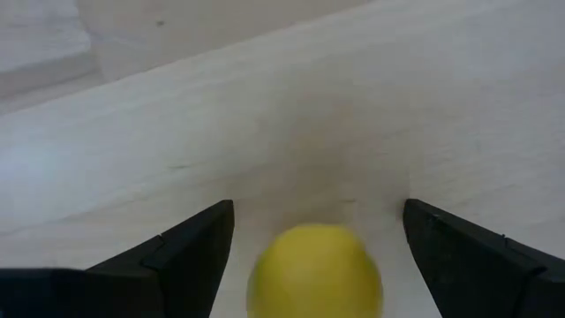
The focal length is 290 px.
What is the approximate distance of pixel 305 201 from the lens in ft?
0.372

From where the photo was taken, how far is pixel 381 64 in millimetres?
104

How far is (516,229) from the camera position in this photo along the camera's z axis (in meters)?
0.112

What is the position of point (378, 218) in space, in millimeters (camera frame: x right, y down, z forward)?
(37, 23, 114)

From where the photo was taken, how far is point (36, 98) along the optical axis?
0.110m

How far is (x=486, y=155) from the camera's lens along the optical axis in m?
0.108

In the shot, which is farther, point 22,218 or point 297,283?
point 22,218

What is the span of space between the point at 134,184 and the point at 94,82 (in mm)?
42

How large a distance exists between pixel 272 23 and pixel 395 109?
5.5 centimetres

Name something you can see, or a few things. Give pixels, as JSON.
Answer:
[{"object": "lemon", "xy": [316, 274]}]

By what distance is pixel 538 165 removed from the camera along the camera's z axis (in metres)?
0.108

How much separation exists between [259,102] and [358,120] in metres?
0.038

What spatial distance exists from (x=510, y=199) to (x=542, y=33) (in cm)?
6.1

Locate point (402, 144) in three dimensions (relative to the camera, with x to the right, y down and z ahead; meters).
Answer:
(0.044, -0.007, 0.108)

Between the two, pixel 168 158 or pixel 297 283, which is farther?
pixel 168 158

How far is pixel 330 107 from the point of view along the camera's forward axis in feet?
0.351

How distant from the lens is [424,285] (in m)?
0.118
